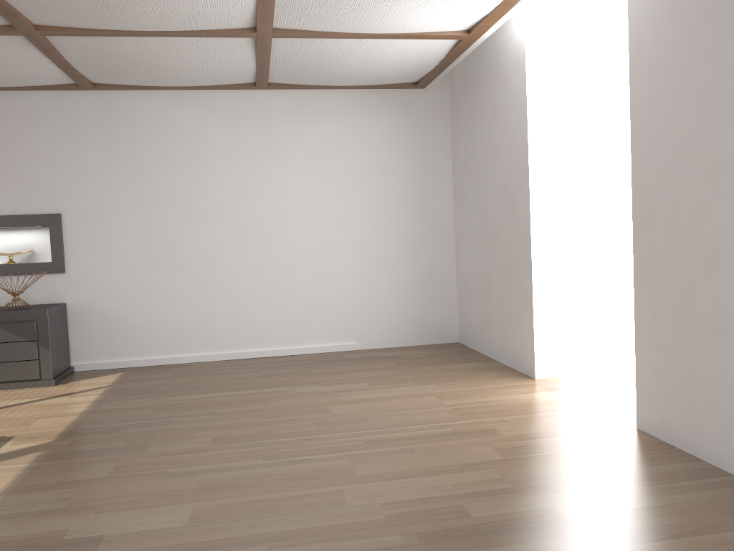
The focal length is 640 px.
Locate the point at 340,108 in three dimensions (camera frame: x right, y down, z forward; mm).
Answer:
(-246, -1525, 5818)

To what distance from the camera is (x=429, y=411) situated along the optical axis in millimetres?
3763

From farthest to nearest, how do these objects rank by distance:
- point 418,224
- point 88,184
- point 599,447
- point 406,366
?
1. point 418,224
2. point 88,184
3. point 406,366
4. point 599,447

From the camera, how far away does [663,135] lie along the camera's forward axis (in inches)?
116

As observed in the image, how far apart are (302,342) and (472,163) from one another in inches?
87.3

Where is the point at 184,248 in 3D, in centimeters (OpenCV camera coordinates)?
(-162, -24, 564)

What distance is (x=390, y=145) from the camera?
592 centimetres

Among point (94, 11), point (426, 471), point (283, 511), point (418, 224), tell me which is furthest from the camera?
point (418, 224)

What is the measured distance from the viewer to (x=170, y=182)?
5593 mm

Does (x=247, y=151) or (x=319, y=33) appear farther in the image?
(x=247, y=151)

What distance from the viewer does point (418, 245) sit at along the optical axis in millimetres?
6009

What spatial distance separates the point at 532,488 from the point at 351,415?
140 cm

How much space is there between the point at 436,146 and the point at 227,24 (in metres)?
2.63

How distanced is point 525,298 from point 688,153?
6.33 feet

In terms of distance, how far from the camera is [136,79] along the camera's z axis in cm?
489

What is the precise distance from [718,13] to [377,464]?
2384 mm

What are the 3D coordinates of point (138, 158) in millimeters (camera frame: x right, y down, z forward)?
(-1988, -1020, 5535)

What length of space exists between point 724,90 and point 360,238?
12.1 feet

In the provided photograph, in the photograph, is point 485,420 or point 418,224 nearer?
point 485,420

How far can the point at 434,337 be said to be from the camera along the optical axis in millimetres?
6082

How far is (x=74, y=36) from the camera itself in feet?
13.1

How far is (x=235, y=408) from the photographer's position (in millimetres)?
4032

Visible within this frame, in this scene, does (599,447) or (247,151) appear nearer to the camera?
(599,447)
